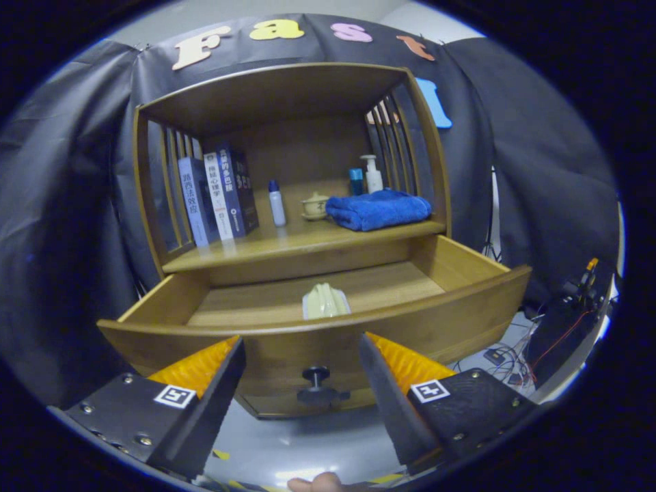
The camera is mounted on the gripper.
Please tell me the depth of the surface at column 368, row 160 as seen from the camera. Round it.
approx. 59 cm
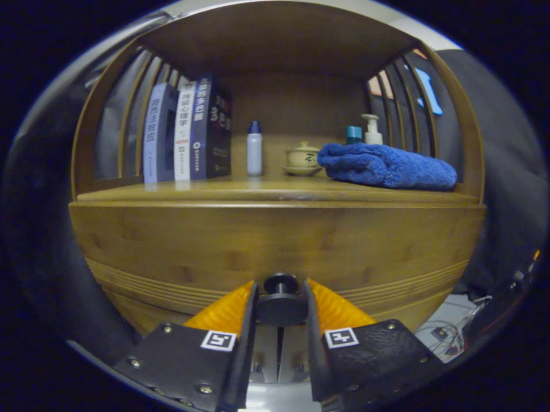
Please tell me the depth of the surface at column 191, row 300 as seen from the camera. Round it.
approx. 14 cm
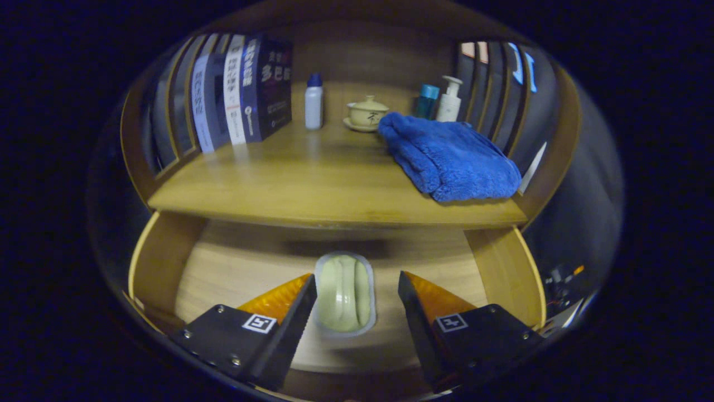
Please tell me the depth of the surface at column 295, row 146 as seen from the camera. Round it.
approx. 26 cm
